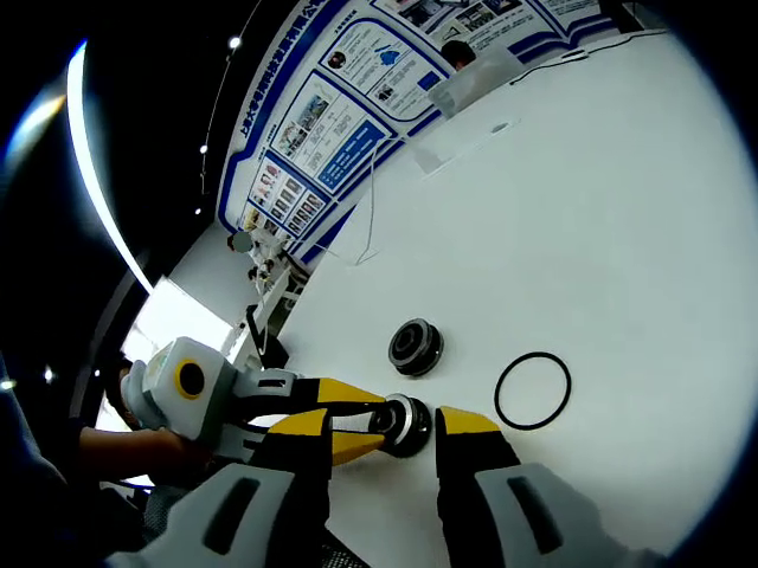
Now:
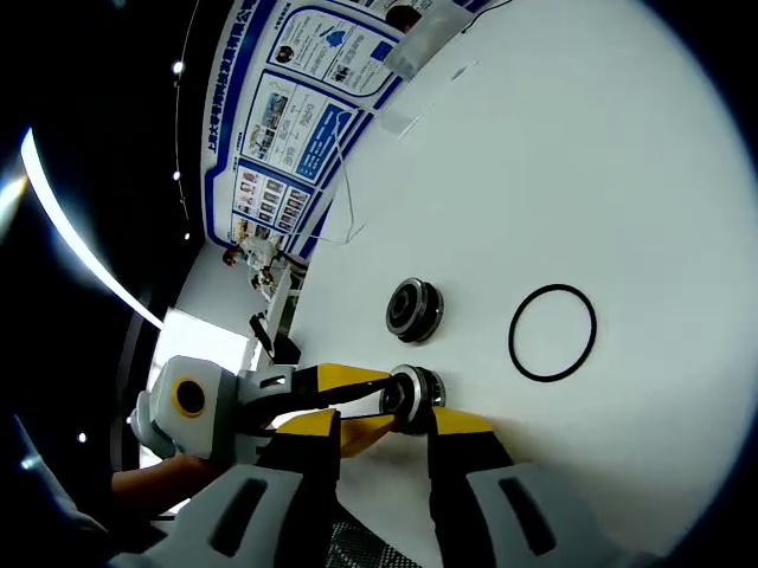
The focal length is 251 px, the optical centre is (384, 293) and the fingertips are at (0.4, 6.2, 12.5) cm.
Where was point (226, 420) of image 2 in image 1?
[218, 408]
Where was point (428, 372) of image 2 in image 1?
[420, 403]
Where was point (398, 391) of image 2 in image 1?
[390, 415]
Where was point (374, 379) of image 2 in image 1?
[371, 401]
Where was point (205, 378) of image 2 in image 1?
[208, 364]
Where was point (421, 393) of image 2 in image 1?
[412, 421]
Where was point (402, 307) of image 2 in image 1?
[406, 343]
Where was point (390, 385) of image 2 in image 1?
[382, 409]
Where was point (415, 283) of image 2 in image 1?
[422, 324]
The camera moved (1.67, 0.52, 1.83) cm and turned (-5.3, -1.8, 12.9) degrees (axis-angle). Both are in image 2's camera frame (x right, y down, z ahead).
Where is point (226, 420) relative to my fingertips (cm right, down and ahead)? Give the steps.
In image 1: (218, 408)
Lens distortion: too large to triangulate
Depth by eye ≈ 13.8 cm
Right of the camera ≈ -11.4 cm
Down from the camera ≈ 9.2 cm
Offset = (right, down, depth) - fingertips = (-11.4, 9.2, 13.8) - (0.4, 6.2, 12.5) = (-11.8, 3.0, 1.3) cm
Between the fingers? no
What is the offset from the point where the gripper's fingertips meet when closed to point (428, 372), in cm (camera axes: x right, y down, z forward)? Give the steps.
In image 1: (420, 403)
Lens distortion: too large to triangulate
Depth by eye ≈ 13.8 cm
Right of the camera ≈ 2.5 cm
Down from the camera ≈ 4.6 cm
Offset = (right, down, depth) - fingertips = (2.5, 4.6, 13.8) - (0.4, 6.2, 12.5) = (2.1, -1.6, 1.3) cm
Between the fingers? maybe
